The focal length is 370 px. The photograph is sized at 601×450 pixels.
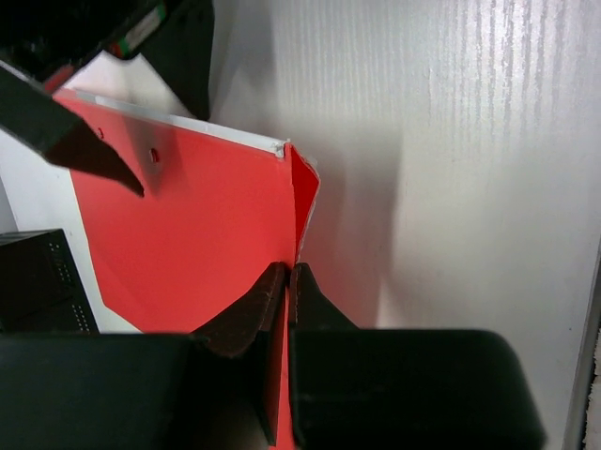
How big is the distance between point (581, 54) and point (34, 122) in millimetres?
193

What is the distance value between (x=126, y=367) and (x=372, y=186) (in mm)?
156

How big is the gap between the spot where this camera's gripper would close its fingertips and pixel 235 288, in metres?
0.086

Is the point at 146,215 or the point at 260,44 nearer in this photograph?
the point at 260,44

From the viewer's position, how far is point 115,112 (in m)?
0.261

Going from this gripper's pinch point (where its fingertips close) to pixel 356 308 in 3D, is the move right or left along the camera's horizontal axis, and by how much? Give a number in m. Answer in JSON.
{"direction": "right", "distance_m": 0.036}

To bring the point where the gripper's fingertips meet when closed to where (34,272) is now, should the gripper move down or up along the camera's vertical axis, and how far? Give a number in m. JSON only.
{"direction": "down", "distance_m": 0.033}

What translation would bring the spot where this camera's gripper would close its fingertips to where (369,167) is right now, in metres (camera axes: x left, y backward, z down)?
(-0.037, -0.025, -0.046)

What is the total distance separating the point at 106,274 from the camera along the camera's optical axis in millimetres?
375

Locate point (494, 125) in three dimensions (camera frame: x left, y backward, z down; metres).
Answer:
(-0.073, -0.138, -0.040)

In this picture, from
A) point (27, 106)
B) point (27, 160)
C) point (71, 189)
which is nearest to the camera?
point (27, 106)

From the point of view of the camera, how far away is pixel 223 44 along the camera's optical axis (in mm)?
205

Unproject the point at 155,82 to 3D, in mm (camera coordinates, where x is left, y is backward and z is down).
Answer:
(101, -249, -101)

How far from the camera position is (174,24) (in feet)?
0.536

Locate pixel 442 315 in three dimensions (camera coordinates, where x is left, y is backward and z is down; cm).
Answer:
(-6.7, -17.4, 4.1)

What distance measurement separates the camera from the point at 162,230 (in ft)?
0.876

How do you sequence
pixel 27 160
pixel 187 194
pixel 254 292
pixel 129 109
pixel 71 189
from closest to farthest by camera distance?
pixel 254 292 → pixel 187 194 → pixel 129 109 → pixel 71 189 → pixel 27 160

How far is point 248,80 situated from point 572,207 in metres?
0.164

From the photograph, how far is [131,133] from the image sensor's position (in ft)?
0.838

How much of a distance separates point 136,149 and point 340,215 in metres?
0.160

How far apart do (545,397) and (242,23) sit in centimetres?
23.1

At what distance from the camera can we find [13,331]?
406mm

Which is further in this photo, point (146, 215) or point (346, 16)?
point (146, 215)

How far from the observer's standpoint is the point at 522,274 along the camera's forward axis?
148mm

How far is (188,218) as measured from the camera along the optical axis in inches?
9.33

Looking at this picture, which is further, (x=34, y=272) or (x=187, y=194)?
(x=34, y=272)

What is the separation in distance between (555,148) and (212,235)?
0.576 feet
